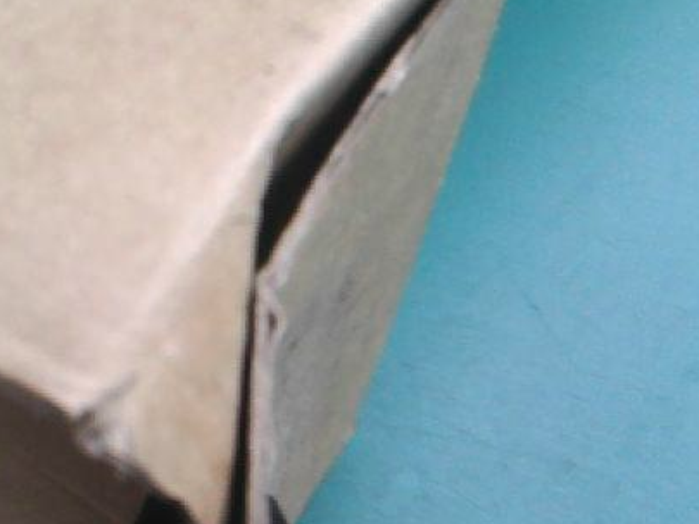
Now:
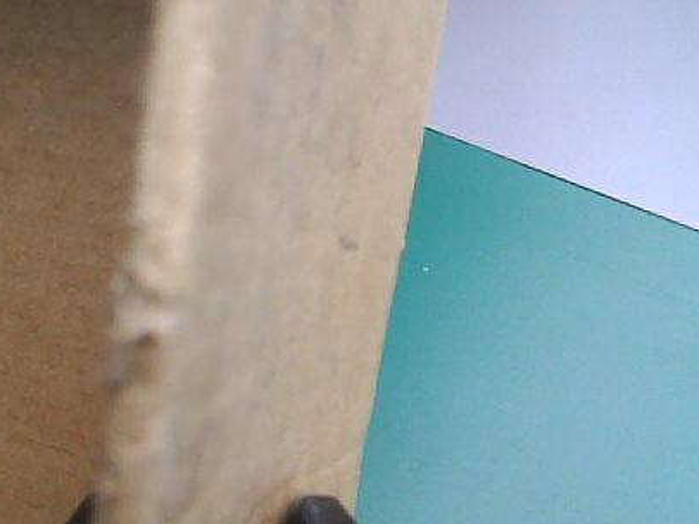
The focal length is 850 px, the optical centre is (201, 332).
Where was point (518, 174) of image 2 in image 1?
out of view
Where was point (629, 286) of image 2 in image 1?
out of view
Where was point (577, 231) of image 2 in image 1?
out of view
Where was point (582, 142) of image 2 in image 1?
out of view
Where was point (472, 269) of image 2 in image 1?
out of view
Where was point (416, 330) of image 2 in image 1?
out of view
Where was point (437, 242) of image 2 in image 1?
out of view
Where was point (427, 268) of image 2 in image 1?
out of view
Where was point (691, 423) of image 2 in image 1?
out of view
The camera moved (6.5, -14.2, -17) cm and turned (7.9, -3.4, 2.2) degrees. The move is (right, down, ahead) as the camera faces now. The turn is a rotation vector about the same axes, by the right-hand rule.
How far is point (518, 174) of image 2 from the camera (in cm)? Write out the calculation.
Same point in image 1: out of view, so can't triangulate
Estimated depth: about 57.0 cm
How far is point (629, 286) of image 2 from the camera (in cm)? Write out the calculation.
Same point in image 1: out of view, so can't triangulate
Estimated depth: about 51.1 cm
